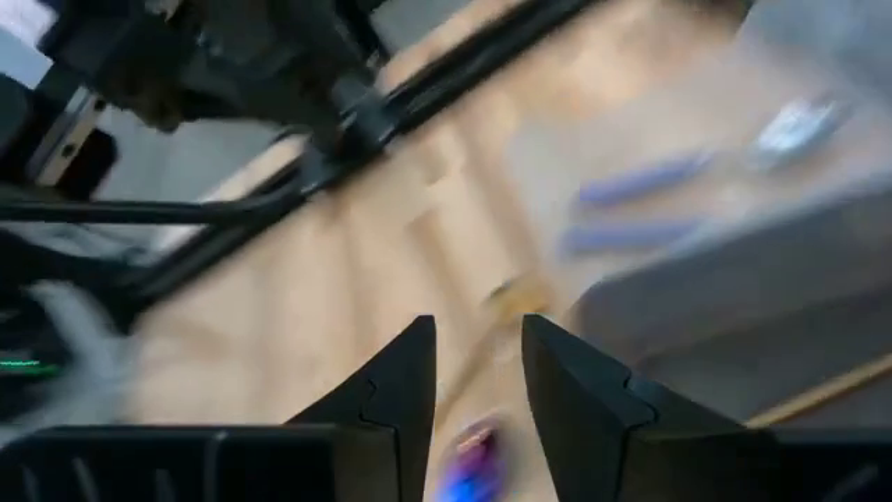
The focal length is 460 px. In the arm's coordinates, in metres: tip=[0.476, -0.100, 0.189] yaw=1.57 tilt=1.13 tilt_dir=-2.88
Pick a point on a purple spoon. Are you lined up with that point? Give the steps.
Purple spoon: at (474, 453)
Where the gripper would land if it went straight down: (634, 490)
Offset right in the picture ≈ -0.077 m
Offset up in the picture ≈ 0.022 m
Picture right, in the arm's axes = (cos(yaw), sin(yaw)) = (cos(1.57), sin(1.57)) = (0.001, 1.000)
Picture up, in the arm's axes = (-sin(yaw), cos(yaw)) = (-1.000, 0.001)
Move = offset right * picture right + offset up * picture up = -0.077 * (0.001, 1.000) + 0.022 * (-1.000, 0.001) = (-0.022, -0.077) m
Target = tip + move = (0.476, -0.100) + (-0.022, -0.077) = (0.454, -0.177) m
Distance to move = sqrt((-0.022)^2 + (-0.077)^2) = 0.080 m
Lined up (within 0.02 m)? 0.080 >= 0.02, so no
